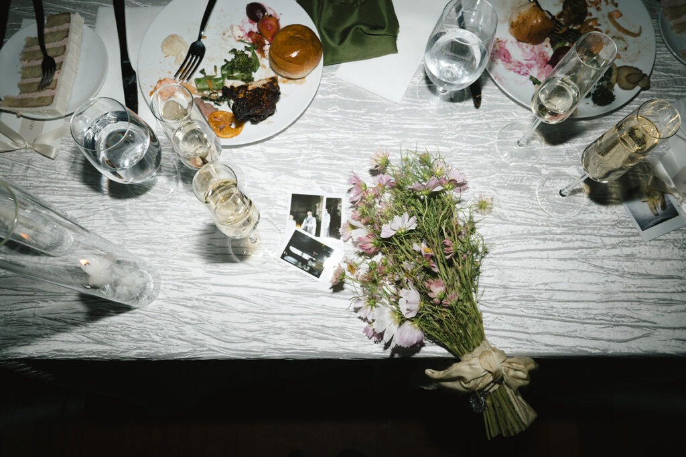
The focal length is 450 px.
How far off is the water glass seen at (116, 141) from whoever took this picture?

Close to 21.2 inches.

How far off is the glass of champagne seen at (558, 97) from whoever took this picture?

Somewhere near 20.9 inches.

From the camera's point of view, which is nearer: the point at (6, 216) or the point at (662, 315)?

The point at (6, 216) is the nearer one.

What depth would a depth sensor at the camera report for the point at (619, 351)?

Close to 20.2 inches.

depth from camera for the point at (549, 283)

Close to 21.1 inches.

